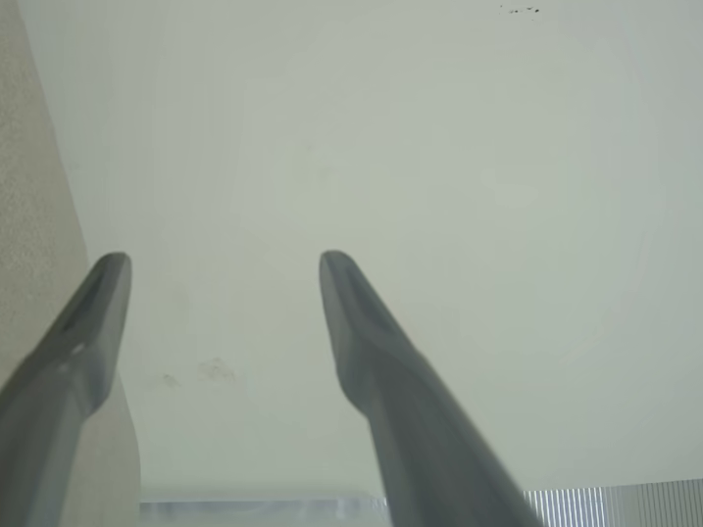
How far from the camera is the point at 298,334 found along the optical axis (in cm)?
88.9

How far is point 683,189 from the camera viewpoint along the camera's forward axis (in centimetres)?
86.2

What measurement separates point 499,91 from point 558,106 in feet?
0.304

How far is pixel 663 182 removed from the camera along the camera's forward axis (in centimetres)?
84.1

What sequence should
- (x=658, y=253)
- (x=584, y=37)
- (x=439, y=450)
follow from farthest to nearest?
1. (x=658, y=253)
2. (x=584, y=37)
3. (x=439, y=450)

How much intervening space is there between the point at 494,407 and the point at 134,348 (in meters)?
0.776

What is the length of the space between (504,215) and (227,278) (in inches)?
17.56

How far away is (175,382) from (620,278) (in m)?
0.836

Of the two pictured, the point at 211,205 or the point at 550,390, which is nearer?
the point at 211,205

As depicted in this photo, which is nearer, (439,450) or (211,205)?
(439,450)

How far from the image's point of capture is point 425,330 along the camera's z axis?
951mm

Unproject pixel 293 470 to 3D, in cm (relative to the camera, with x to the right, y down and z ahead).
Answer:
(-14.0, 49.6, 117.3)

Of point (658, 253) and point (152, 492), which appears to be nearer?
point (658, 253)

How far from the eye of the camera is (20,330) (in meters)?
0.267

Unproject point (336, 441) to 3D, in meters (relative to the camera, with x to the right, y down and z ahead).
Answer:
(-0.038, 0.404, 1.135)

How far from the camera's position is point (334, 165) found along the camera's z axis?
2.230 feet

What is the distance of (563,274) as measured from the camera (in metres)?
0.932

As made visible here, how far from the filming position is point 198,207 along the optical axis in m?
0.667

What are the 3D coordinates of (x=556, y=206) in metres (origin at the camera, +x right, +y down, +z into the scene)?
(0.312, -0.091, 0.826)

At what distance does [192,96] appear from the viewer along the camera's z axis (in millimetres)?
564

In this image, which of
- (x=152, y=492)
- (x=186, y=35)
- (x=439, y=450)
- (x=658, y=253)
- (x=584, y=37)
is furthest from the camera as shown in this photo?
(x=152, y=492)

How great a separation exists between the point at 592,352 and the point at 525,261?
34.2 cm

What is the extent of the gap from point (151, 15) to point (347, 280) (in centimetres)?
53.6
